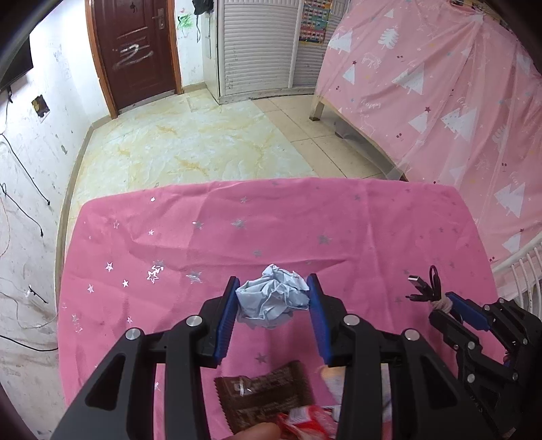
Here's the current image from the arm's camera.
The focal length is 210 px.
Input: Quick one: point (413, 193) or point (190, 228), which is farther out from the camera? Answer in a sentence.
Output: Point (413, 193) is the farther one.
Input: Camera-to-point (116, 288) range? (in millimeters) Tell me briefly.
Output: 144 mm, roughly.
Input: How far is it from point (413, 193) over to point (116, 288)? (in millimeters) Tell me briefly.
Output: Approximately 361 mm.
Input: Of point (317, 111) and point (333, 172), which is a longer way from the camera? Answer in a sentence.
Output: I'd go with point (317, 111).
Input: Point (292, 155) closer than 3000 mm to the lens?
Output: yes
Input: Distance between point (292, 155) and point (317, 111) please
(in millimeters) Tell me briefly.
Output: Estimated: 612 mm.
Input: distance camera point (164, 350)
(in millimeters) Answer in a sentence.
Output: It's about 64 mm away.
